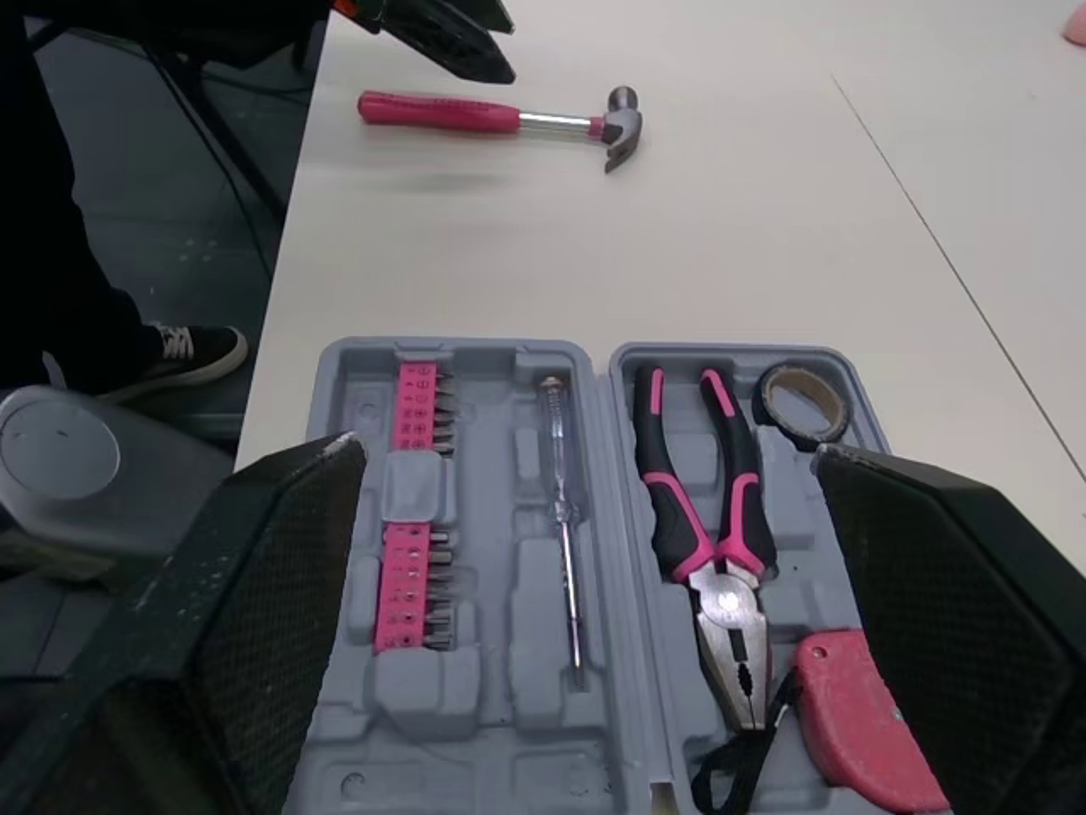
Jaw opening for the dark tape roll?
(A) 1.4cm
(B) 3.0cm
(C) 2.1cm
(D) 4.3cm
(D)
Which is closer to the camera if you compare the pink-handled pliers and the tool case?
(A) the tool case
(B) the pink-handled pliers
(A)
